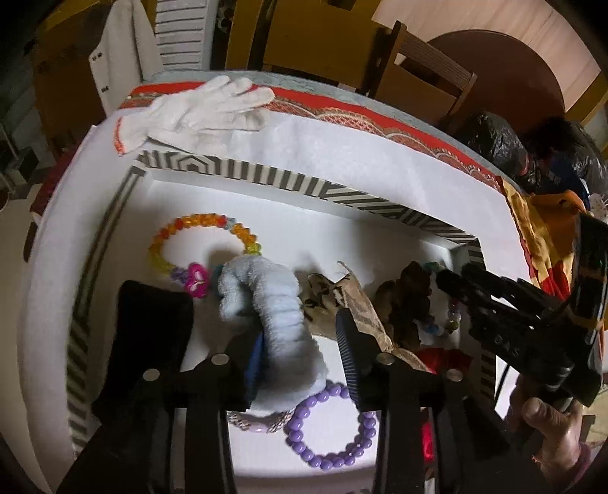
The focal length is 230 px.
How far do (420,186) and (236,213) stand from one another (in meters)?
0.23

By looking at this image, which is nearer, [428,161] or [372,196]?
[372,196]

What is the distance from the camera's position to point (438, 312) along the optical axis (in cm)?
19.5

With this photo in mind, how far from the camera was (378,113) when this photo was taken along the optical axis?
1.052 ft

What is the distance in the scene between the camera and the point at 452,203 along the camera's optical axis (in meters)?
0.28

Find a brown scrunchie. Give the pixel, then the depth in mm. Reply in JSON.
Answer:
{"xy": [406, 300], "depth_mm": 165}

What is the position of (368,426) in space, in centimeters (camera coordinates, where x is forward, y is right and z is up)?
(13.4, 4.7, -12.6)

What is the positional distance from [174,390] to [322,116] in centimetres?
31.4

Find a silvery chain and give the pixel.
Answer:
(247, 420)

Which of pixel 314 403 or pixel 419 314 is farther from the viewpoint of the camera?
pixel 419 314

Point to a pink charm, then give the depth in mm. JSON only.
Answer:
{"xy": [197, 283], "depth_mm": 142}

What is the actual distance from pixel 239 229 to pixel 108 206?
99 mm

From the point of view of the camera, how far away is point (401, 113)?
0.35 m

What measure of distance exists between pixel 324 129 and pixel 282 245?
0.17m

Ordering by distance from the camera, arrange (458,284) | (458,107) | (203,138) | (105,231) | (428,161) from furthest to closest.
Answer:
(458,107)
(428,161)
(203,138)
(458,284)
(105,231)

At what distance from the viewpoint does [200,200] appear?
0.548 feet

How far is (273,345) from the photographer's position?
9.9 centimetres

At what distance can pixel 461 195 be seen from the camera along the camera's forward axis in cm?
30.0

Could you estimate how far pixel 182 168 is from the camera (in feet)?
0.50

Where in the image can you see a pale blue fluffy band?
(265, 303)

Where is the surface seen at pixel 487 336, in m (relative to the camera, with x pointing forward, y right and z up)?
(0.105, 0.112, -0.050)
